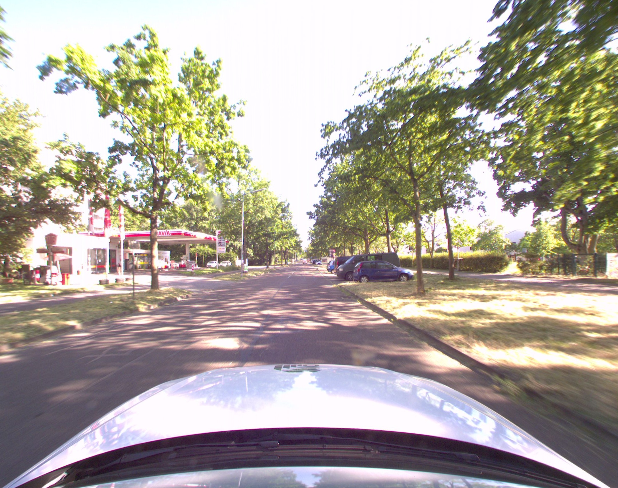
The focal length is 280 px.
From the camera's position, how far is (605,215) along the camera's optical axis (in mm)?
18331

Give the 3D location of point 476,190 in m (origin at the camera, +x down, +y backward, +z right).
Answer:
(-3.08, -17.25, 9.83)

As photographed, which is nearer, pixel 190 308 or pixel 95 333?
pixel 95 333

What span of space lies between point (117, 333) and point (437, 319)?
756 cm

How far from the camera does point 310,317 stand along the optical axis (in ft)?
24.1

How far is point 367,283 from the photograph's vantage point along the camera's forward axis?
16106 mm

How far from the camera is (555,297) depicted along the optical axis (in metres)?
10.2

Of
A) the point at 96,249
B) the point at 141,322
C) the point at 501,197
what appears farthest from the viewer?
the point at 96,249

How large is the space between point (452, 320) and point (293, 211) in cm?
4703

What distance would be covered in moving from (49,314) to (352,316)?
9.40 m

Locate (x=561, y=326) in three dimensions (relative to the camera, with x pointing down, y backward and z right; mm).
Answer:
(1681, -5924, 5151)

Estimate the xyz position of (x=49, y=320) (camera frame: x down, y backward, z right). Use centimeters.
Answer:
(208, -712, -719)

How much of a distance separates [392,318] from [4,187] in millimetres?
26823

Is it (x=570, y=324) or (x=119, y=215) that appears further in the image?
(x=119, y=215)

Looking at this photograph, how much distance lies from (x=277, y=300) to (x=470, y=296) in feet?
23.6

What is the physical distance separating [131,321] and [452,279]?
1654 centimetres

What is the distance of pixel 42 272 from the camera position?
60.6 feet

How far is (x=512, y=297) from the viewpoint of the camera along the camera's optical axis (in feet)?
34.1

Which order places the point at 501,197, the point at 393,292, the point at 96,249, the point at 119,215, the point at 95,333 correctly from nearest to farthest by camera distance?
the point at 95,333 < the point at 393,292 < the point at 119,215 < the point at 501,197 < the point at 96,249

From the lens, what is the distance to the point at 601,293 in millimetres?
10460

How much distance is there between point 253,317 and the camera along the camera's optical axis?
738 centimetres

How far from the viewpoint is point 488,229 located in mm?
83548

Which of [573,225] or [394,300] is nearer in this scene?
[394,300]
